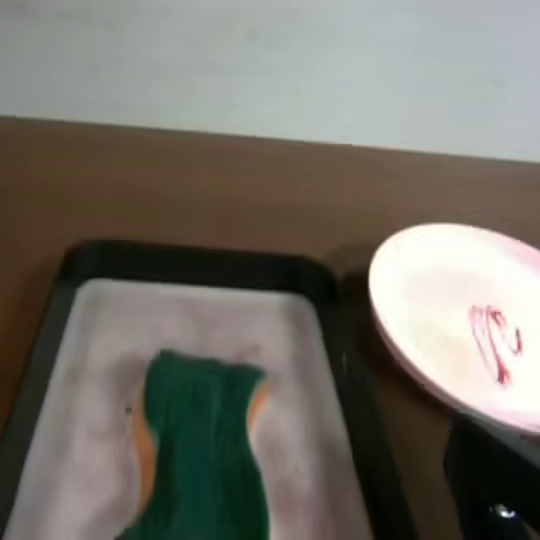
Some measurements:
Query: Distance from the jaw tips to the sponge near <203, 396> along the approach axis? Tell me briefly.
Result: 5.2 inches from the fingertips.
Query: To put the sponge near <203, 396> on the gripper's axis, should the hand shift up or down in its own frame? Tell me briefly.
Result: The gripper should go down.
